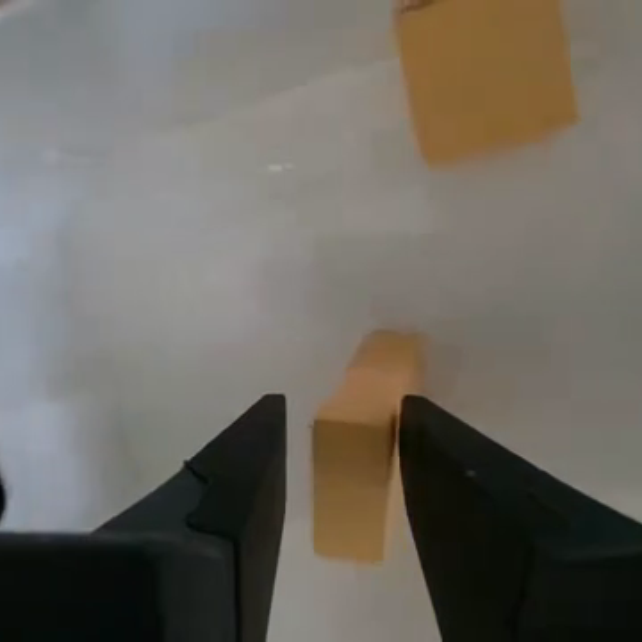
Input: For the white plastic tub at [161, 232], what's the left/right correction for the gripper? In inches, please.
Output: 2 inches left
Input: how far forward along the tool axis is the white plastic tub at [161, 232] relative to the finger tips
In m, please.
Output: 0.06 meters
